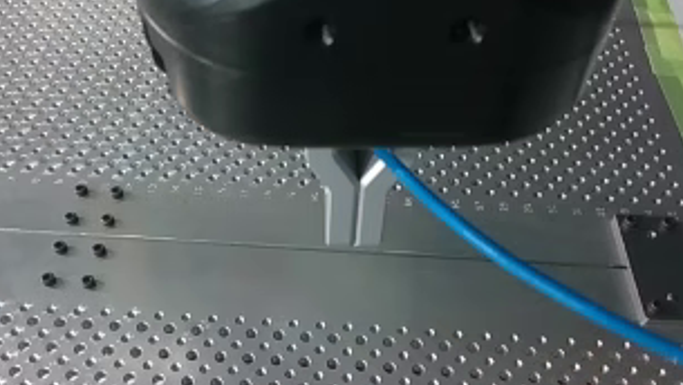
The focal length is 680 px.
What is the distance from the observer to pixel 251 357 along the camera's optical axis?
479 mm

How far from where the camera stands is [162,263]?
20.64 inches

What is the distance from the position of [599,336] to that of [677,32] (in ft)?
1.350

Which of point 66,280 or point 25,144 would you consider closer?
point 66,280

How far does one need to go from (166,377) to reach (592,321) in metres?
0.312

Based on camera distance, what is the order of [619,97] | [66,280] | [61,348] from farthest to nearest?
1. [619,97]
2. [66,280]
3. [61,348]

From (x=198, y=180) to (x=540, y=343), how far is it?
0.304 m

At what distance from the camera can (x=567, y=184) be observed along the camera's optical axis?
1.981 feet

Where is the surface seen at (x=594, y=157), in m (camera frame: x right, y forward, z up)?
(0.226, 0.626, 0.031)

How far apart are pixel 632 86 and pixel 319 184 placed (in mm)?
338

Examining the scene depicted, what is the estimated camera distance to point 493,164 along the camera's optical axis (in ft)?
2.014

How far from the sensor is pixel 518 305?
1.704 ft

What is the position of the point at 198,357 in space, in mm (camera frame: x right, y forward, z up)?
(-101, 474, -116)

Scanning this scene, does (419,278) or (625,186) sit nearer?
(419,278)

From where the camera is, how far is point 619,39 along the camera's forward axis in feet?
2.440

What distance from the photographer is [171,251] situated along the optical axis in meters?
0.531

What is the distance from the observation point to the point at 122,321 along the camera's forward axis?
488 millimetres

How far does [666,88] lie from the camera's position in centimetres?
69.4

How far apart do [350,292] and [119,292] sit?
17.5 centimetres

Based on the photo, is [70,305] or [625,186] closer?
[70,305]

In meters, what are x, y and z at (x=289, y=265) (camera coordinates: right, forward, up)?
(-0.040, 0.531, -0.057)

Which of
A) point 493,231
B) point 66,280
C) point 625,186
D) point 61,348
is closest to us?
point 61,348

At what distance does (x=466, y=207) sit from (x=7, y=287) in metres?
0.371
